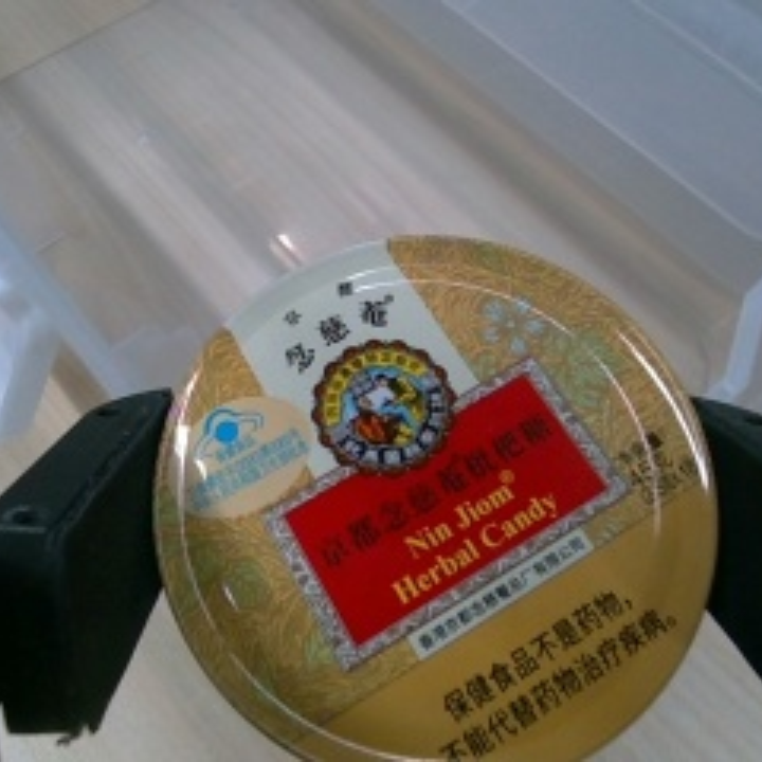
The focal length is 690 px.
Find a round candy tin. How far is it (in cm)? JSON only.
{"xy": [439, 509], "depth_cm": 7.2}
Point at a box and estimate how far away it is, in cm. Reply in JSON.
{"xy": [144, 150], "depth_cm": 29.8}
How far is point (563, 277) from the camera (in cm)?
8.0
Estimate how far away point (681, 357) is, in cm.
26.2
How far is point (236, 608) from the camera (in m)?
0.069
